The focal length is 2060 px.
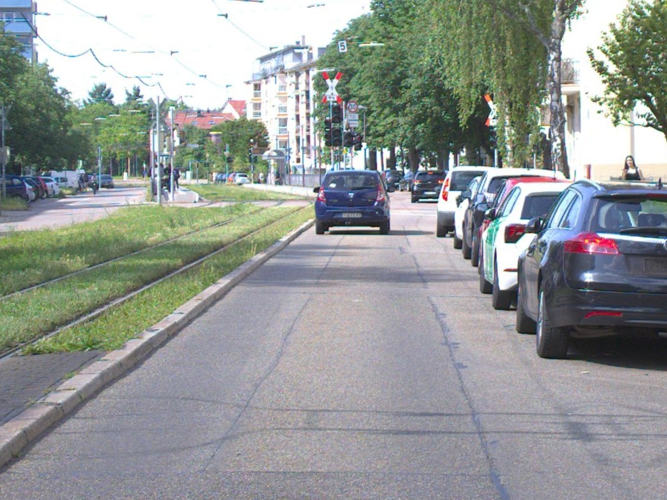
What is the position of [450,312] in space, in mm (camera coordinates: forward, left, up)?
(21418, -1215, -640)

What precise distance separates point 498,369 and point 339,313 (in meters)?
5.17

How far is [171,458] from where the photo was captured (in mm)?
10845

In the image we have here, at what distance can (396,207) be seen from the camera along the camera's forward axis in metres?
46.9

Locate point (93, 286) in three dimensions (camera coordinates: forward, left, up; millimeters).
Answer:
(23536, 2745, -421)

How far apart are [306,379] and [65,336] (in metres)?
2.92

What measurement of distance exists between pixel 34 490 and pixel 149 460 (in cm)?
107

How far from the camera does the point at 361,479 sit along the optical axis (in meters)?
10.2

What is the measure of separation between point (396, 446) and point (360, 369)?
13.3ft

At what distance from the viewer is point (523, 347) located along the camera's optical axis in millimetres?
17431

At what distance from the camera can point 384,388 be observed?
14.2m

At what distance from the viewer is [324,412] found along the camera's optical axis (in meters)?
12.7

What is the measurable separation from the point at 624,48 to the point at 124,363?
5523cm

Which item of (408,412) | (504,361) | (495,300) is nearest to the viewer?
(408,412)

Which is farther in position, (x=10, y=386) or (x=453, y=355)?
(x=453, y=355)

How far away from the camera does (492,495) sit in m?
9.82

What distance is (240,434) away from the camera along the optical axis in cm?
1168

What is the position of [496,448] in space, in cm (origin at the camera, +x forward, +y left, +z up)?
(1139, -90, -109)

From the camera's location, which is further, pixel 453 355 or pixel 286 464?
pixel 453 355

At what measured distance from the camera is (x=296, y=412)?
41.7 ft

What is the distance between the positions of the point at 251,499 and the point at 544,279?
9.80m

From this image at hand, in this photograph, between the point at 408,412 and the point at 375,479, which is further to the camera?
the point at 408,412

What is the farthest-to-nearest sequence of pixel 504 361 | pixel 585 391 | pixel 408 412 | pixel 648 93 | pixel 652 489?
1. pixel 648 93
2. pixel 504 361
3. pixel 585 391
4. pixel 408 412
5. pixel 652 489
